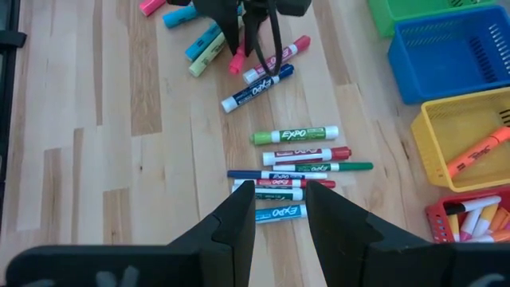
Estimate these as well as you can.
Looking down the gripper's axis, how far ahead of the tips is the red bin near (x=442, y=219)?
Answer: The axial distance from the jaws to the red bin near (x=442, y=219) is 154 mm.
Looking down the gripper's axis, how far ahead of the tips is the orange marker near (x=478, y=155)?
Answer: The axial distance from the jaws to the orange marker near (x=478, y=155) is 219 mm.
Looking down the gripper's axis, how far ahead of the tips is the yellow bin near (x=431, y=151)?
Answer: The axial distance from the jaws to the yellow bin near (x=431, y=151) is 206 mm.
